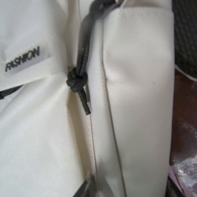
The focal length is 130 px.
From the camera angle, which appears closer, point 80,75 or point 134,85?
point 134,85

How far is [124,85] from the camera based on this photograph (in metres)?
0.070

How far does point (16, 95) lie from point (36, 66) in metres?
0.039

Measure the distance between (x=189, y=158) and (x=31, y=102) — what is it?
15.3 cm

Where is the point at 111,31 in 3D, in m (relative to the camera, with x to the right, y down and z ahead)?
(0.007, -0.032, 0.070)

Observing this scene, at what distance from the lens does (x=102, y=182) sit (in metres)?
0.085

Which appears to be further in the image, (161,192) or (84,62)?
(84,62)

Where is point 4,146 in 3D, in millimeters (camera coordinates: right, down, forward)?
(-77, 39, 130)

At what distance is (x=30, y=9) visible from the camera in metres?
0.113

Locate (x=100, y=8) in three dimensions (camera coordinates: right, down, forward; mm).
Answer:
(2, -42, 70)

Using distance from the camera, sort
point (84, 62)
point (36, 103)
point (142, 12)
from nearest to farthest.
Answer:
1. point (142, 12)
2. point (84, 62)
3. point (36, 103)

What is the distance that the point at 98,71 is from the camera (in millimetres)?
77

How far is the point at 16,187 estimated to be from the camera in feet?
0.438

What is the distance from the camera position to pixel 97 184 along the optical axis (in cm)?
8.9

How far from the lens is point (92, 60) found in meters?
0.081

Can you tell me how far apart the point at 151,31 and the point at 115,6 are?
2.1 centimetres

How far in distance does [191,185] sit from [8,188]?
0.583ft

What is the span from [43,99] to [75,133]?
3.5 centimetres

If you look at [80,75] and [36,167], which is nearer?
[80,75]

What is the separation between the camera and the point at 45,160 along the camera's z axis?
0.389 feet

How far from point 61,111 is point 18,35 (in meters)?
0.064

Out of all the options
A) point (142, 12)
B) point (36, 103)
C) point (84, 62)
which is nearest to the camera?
point (142, 12)

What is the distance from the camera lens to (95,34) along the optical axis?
78 millimetres
